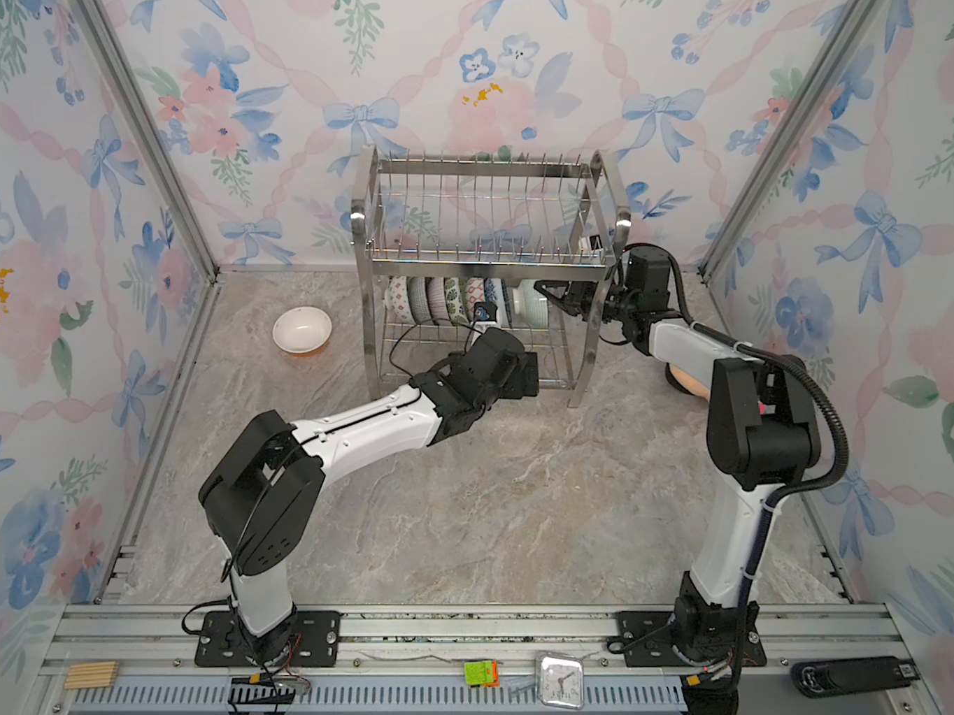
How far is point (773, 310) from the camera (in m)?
1.05
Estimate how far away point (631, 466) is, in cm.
92.7
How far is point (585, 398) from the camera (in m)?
1.01
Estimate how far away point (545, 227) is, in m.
1.11
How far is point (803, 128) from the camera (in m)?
0.96
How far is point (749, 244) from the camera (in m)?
1.13
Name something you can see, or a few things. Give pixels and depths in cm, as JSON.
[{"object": "dark blue flower bowl", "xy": [419, 300], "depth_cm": 102.2}, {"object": "white orange bowl", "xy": [305, 332], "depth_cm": 108.4}, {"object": "green white patterned bowl", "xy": [399, 310], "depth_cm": 102.5}, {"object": "pink purple glass bowl", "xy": [438, 312], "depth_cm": 102.5}, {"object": "green leaf pattern bowl", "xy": [453, 293], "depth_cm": 101.9}]
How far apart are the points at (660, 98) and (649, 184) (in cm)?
19.2
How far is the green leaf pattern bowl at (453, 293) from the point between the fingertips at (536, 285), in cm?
16.3
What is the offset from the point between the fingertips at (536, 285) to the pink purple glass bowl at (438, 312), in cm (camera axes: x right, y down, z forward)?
-17.6, 4.7, 7.4
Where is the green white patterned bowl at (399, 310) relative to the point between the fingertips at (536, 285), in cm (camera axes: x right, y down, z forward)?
-25.3, 4.4, 7.4
